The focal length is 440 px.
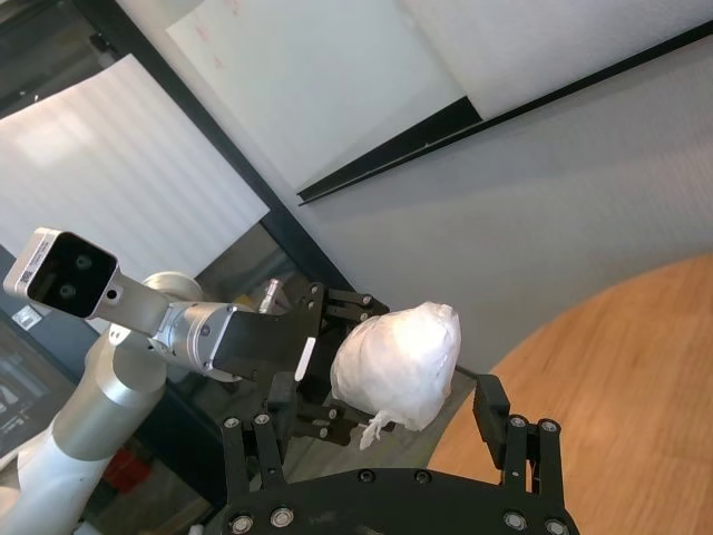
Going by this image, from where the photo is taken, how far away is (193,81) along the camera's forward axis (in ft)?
6.30

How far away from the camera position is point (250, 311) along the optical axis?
0.992ft

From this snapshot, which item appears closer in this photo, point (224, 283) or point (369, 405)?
point (369, 405)

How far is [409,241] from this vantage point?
134.1 centimetres

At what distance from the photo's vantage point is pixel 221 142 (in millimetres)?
2129

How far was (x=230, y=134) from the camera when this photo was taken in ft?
6.84

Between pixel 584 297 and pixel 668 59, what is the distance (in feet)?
1.63

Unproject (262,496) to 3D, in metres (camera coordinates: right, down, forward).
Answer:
(-0.023, 0.056, 0.108)

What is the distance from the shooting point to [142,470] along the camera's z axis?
11.335ft

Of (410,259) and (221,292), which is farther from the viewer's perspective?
(221,292)

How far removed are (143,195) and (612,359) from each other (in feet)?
6.68

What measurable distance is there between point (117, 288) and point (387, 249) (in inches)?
52.01

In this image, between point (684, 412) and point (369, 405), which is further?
point (684, 412)

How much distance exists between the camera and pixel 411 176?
1041 mm

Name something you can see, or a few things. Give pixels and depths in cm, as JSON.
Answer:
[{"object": "bag", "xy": [400, 359], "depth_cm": 16.5}]

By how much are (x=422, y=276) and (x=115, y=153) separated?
1489 millimetres

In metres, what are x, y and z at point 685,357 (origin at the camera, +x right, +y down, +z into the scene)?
(0.323, 0.085, 0.426)

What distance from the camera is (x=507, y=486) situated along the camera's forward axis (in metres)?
0.12
